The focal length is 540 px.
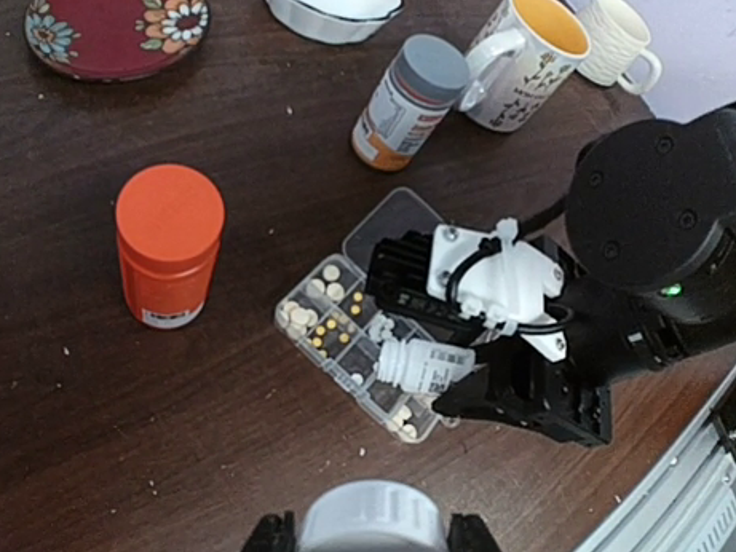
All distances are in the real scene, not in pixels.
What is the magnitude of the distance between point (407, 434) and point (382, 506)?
0.267 meters

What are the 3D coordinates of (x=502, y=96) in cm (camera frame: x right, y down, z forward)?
(12.0, -15.9, 45.0)

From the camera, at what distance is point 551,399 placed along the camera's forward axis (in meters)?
0.229

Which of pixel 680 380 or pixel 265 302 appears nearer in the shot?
pixel 265 302

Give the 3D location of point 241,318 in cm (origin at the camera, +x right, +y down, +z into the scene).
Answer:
(-8.1, 2.7, 33.9)

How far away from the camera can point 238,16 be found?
44.3 centimetres

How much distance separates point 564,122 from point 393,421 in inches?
15.49

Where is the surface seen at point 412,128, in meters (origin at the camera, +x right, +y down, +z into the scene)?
(0.032, -0.106, 0.376)

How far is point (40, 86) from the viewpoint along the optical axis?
13.59 inches

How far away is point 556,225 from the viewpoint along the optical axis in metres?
0.482

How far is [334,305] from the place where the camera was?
0.360 meters

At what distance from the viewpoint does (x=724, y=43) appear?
1.889 ft

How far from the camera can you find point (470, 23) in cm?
56.7

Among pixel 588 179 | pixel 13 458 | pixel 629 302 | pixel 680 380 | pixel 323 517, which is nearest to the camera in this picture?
pixel 323 517

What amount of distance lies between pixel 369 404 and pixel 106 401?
6.46 inches

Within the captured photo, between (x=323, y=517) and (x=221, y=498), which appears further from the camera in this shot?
(x=221, y=498)

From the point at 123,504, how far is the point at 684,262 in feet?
0.977

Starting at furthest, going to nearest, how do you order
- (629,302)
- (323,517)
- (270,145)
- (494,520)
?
(270,145) > (494,520) > (629,302) > (323,517)

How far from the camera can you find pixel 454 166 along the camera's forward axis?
45.9 centimetres

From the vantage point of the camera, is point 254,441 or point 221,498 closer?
point 221,498

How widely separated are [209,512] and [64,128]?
0.932ft

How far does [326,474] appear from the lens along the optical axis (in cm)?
31.9

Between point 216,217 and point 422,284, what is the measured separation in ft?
0.327
